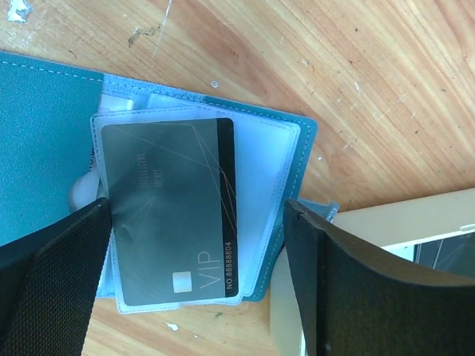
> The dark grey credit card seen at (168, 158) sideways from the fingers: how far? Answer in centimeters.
left 1.2 centimeters
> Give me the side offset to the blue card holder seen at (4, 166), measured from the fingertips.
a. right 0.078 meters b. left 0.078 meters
b
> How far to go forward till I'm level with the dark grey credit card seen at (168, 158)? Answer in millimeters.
13 millimeters
